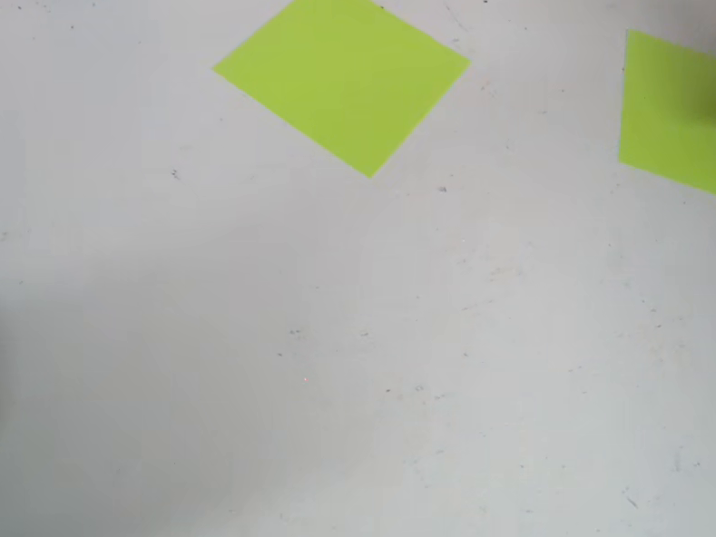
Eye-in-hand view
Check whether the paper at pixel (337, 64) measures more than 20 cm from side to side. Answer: no
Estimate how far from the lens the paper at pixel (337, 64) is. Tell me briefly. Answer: Seen from the camera, the paper at pixel (337, 64) lies at a depth of 15.1 in.
